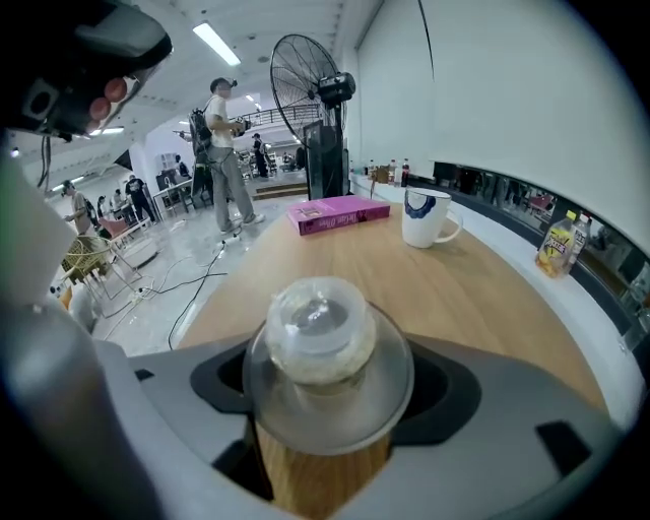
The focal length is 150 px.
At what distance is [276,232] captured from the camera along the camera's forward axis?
33.6cm

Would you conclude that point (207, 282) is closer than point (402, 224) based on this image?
No

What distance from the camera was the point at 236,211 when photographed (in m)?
2.37

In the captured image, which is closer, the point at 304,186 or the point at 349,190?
the point at 349,190

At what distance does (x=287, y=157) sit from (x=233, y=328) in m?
4.65

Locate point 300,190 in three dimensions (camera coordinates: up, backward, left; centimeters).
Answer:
(148.0, -310.5, 61.2)

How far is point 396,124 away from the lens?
1102 millimetres

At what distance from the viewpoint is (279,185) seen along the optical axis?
323.2cm

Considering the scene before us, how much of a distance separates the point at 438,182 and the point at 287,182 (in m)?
3.25

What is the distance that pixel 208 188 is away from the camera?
2.94 m

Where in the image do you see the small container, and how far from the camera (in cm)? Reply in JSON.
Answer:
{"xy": [326, 355], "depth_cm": 6.2}

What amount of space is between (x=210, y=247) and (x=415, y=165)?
78.64 inches

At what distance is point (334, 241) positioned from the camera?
0.28 m

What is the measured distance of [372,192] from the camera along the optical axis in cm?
150.2

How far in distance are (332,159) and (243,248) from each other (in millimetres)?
1365

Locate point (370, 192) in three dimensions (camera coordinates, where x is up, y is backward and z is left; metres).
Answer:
(0.731, -1.570, -0.448)

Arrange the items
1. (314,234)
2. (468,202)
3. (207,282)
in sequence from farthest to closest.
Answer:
(207,282), (468,202), (314,234)

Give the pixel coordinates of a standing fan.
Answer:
(310, 70)

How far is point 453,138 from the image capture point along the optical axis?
1.932 ft
